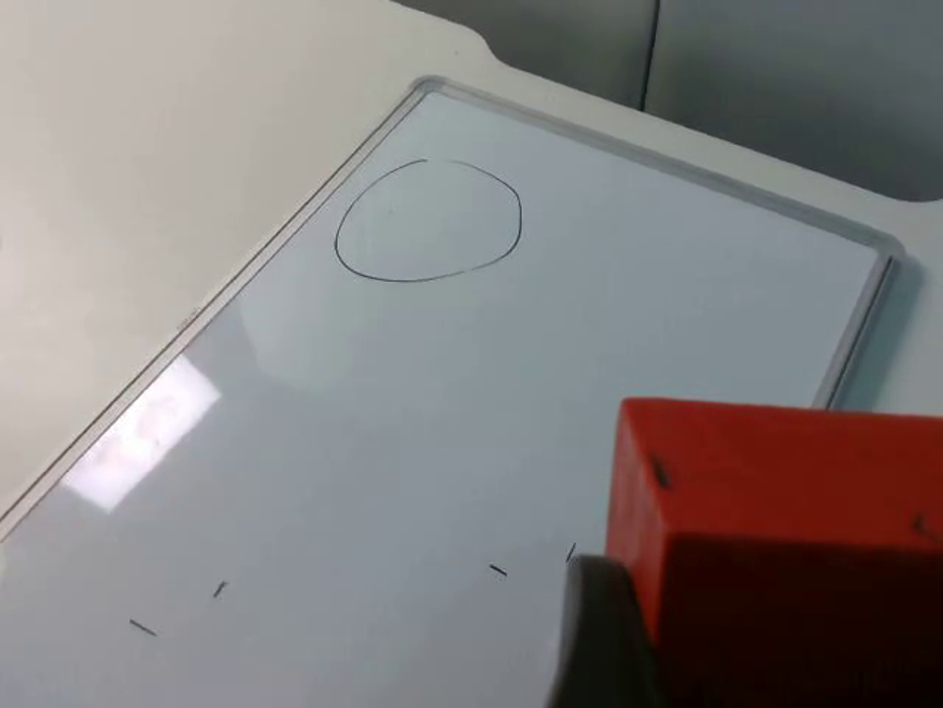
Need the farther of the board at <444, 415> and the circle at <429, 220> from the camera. The circle
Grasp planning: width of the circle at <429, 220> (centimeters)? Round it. 13 cm
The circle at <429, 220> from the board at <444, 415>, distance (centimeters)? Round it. 17 cm
